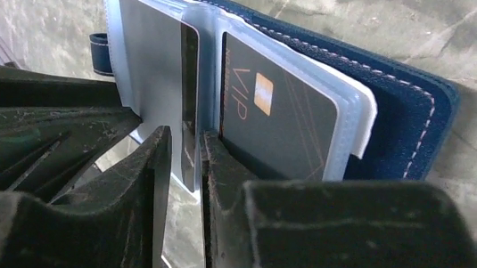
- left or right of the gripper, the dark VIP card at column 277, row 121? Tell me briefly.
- right
